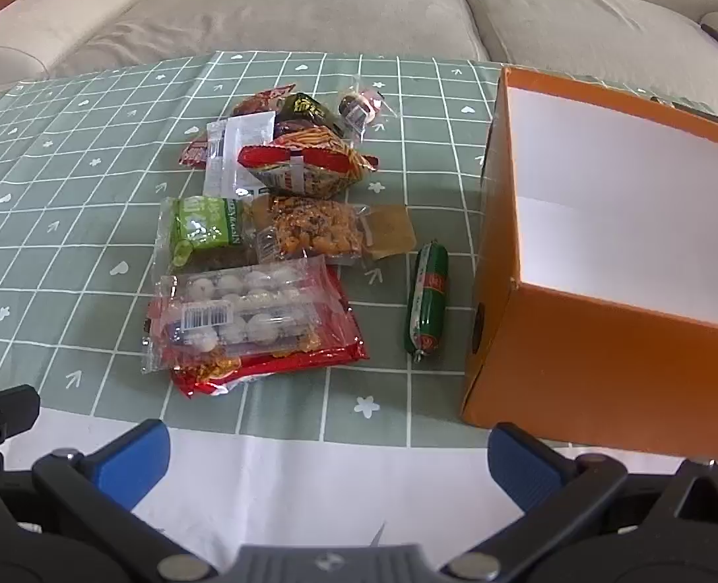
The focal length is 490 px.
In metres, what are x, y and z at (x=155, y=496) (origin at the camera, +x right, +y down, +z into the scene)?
(-0.110, 0.111, 0.237)

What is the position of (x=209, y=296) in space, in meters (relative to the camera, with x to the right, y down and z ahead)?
(-0.087, 0.003, 0.278)

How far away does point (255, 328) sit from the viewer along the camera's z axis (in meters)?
0.266

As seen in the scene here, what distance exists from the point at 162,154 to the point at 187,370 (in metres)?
0.277

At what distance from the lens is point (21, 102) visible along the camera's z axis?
57.7 cm

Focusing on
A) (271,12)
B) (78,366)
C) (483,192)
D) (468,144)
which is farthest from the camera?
(271,12)

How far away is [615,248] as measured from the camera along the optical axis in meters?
0.361

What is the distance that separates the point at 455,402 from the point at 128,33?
80.8 cm

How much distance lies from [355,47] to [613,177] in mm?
428

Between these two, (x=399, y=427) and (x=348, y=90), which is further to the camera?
(x=348, y=90)

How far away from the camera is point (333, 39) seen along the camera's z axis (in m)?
0.648

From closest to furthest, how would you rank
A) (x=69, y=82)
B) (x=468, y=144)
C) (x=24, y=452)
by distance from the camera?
(x=24, y=452), (x=468, y=144), (x=69, y=82)

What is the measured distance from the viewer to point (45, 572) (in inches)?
1.81

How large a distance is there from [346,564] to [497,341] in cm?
16.4

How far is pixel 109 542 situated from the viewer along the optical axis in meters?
0.057

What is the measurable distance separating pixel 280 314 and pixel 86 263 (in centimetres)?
19.4

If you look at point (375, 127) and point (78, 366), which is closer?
point (78, 366)

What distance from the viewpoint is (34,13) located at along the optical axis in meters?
0.731

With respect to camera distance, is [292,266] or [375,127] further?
[375,127]

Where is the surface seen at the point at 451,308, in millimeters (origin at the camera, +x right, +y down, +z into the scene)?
(61, 11, 325)

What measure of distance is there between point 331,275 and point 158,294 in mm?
109

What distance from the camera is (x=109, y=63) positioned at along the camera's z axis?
654 millimetres

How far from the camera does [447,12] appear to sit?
0.736m
